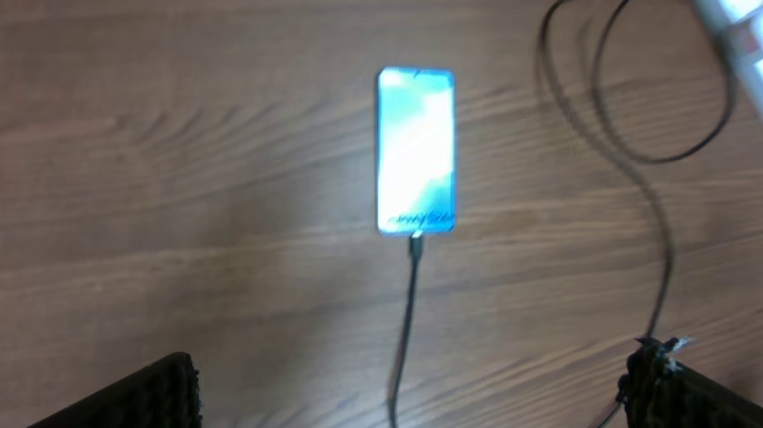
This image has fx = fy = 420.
Q1. Figure out the distance from the fingertips to the phone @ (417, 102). In cm, please. Answer in JSON.
A1. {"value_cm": 34.7}

